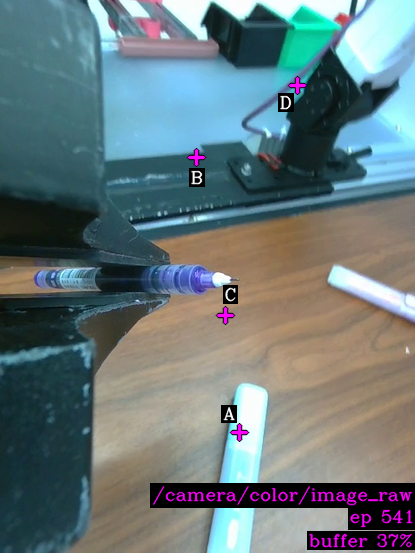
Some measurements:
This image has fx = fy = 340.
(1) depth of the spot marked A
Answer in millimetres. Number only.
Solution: 226
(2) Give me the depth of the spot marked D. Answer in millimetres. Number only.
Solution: 670
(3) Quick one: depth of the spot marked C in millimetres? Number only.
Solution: 306
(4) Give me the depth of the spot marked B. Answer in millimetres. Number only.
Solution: 458
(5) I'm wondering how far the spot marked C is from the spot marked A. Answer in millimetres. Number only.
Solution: 106
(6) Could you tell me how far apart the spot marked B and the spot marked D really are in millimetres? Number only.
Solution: 368
